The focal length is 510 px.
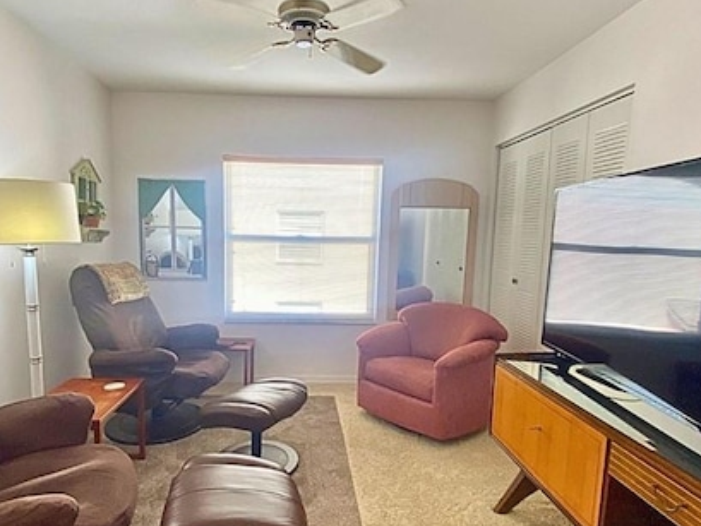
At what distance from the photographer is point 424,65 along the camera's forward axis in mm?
3482

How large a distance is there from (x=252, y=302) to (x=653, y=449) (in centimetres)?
340

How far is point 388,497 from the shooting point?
257 centimetres

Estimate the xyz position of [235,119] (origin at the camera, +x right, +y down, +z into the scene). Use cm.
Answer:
(-97, -119, 424)

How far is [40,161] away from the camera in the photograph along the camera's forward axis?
2.96m

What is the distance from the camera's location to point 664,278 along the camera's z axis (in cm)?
176

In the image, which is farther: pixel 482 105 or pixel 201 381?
pixel 482 105

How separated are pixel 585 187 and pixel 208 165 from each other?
2.98m

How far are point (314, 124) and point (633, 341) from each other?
310 cm

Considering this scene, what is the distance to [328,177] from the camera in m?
4.44

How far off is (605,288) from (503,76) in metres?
2.17

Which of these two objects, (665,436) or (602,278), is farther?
(602,278)

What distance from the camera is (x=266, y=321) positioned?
14.4ft

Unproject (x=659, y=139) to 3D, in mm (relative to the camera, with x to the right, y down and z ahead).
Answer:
(1367, -546, 2407)

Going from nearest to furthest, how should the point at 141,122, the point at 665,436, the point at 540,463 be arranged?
the point at 665,436 → the point at 540,463 → the point at 141,122

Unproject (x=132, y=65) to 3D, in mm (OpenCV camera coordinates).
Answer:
(-1506, -1353, 3465)

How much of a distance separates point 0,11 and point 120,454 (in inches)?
90.0

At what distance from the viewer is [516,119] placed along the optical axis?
4.00 metres

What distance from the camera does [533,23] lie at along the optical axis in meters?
2.80

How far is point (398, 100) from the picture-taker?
437 centimetres

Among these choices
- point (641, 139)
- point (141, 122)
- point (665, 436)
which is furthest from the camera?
point (141, 122)

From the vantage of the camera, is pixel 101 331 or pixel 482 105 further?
pixel 482 105

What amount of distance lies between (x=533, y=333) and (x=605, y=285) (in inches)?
64.0
